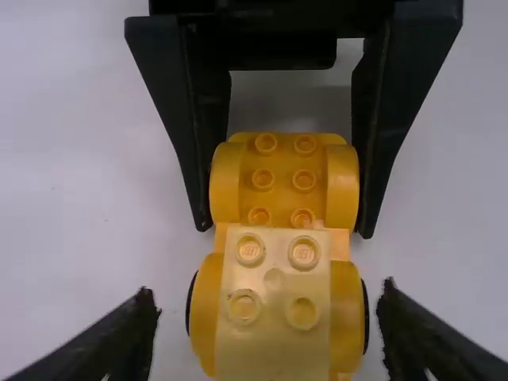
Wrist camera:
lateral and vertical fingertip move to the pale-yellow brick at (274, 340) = Right by 0.003 m / down by 0.005 m.
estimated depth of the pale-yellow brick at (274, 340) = 0.089 m.
